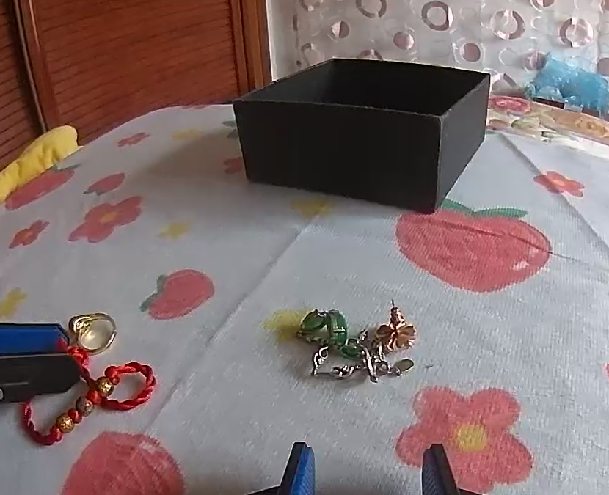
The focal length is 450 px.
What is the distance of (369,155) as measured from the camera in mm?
240

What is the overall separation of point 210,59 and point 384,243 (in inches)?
49.06

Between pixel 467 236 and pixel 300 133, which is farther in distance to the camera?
pixel 300 133

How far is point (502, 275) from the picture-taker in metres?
0.193

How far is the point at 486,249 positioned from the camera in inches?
8.29

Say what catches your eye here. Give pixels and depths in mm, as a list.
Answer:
- black box (362,143): 238 mm

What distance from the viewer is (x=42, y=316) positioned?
212 millimetres

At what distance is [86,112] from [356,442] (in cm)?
104.4

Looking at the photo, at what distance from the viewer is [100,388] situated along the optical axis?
0.158 m

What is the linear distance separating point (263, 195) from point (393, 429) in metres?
0.180

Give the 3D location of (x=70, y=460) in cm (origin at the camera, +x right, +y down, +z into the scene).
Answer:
(-9.0, 7.2, 13.7)

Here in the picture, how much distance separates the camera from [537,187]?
26.3 centimetres

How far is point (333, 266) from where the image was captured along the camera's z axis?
0.693 feet

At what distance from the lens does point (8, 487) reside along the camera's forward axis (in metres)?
0.128

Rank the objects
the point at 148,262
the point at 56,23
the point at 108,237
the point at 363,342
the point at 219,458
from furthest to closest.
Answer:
the point at 56,23, the point at 108,237, the point at 148,262, the point at 363,342, the point at 219,458

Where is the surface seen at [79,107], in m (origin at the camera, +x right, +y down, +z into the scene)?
(-0.519, -0.345, 0.920)

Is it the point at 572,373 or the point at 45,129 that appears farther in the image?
the point at 45,129

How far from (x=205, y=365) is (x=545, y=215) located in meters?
0.200
